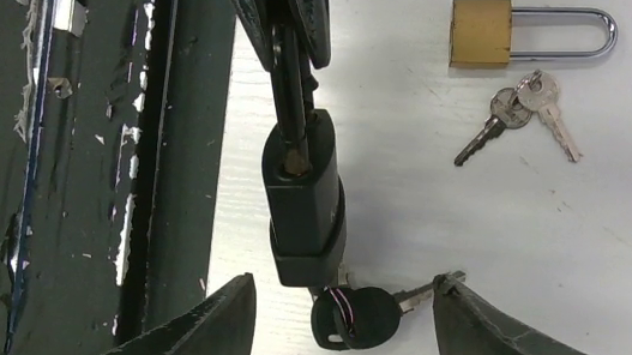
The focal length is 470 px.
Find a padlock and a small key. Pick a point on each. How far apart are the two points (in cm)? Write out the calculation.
Padlock: at (482, 22), depth ≈ 20.7 cm
Small key: at (509, 114), depth ≈ 21.4 cm
Difference in the image plane ≈ 4.2 cm
Depth difference = 21.4 - 20.7 = 0.7 cm
Straight-line distance = √(difference in the image plane² + depth difference²) = √(4.2² + 0.7²) = 4.3 cm
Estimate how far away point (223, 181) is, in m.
0.237
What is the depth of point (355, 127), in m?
0.227
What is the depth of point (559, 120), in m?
0.212
